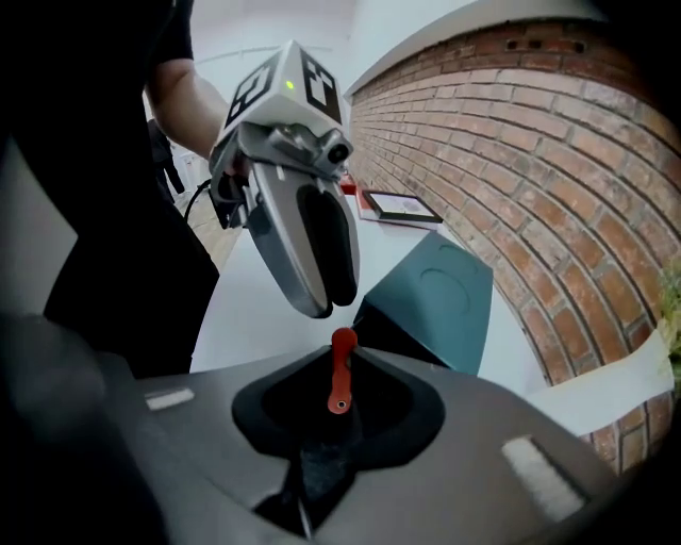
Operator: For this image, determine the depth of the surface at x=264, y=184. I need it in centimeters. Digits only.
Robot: 7.8
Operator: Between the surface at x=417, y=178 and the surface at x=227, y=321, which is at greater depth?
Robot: surface at x=417, y=178
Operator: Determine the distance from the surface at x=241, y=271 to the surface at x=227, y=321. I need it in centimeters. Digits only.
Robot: 9.2
